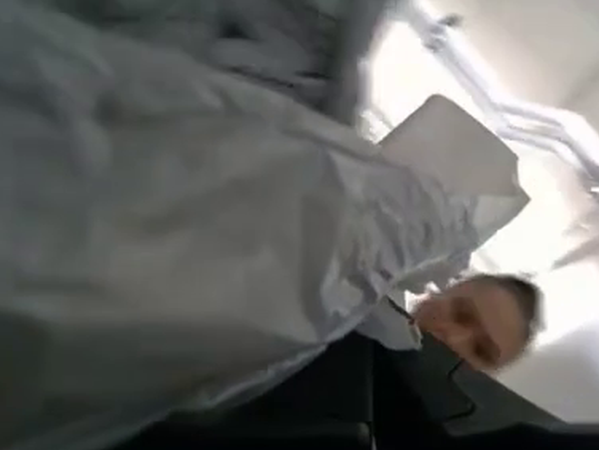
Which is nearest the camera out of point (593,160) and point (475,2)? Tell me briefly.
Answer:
Should be point (593,160).
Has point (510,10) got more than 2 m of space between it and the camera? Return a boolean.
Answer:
true
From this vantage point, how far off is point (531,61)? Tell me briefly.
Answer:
2.66 m from the camera.
